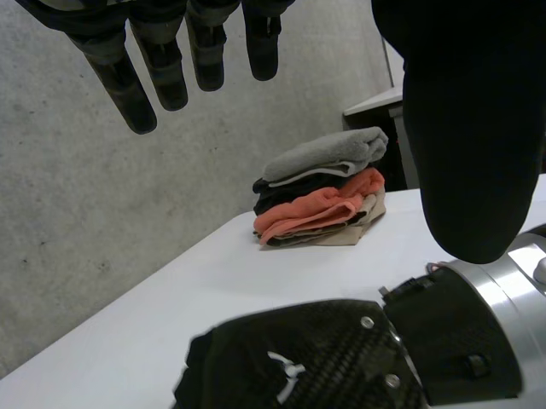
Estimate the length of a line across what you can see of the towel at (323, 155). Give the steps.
True size ≈ 21.7 cm
Opposite edges: (268, 163), (386, 146)
Apparent size = √((386 − 268)² + (163 − 146)²) = 119 px
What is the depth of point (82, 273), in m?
0.646
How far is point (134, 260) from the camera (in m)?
0.736
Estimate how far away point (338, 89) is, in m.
1.748
